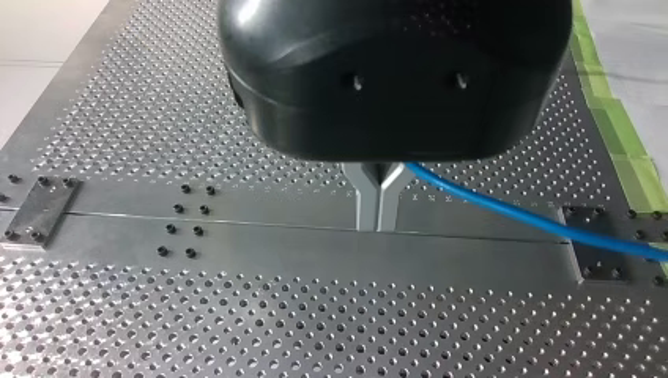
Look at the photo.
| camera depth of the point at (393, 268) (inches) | 20.1 |
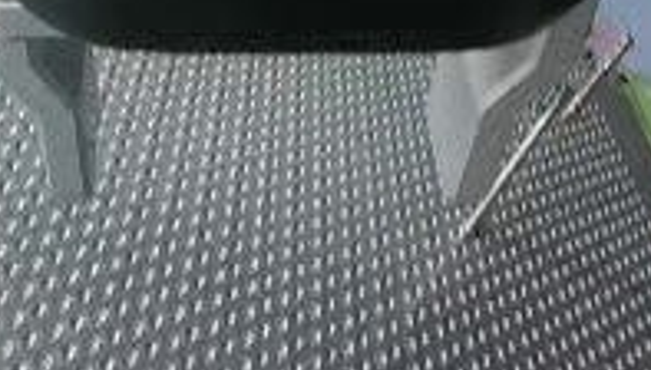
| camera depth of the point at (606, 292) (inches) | 29.1 |
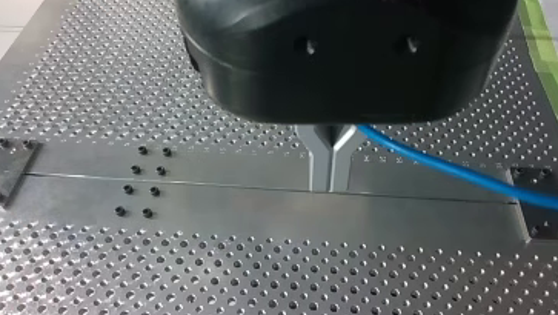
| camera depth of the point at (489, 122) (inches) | 24.1 |
